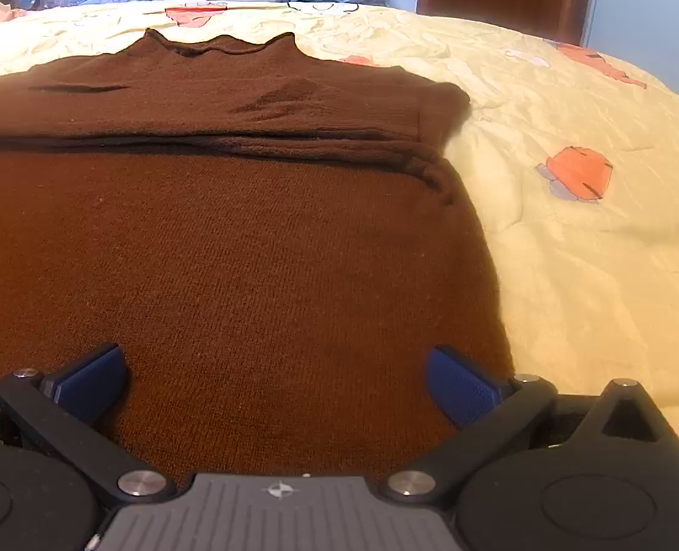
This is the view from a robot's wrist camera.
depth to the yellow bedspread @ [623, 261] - 20.9 centimetres
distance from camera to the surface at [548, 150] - 29.3 centimetres
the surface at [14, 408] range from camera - 6.6 centimetres
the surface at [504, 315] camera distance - 17.5 centimetres
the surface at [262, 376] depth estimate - 14.0 centimetres
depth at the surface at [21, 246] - 16.7 centimetres
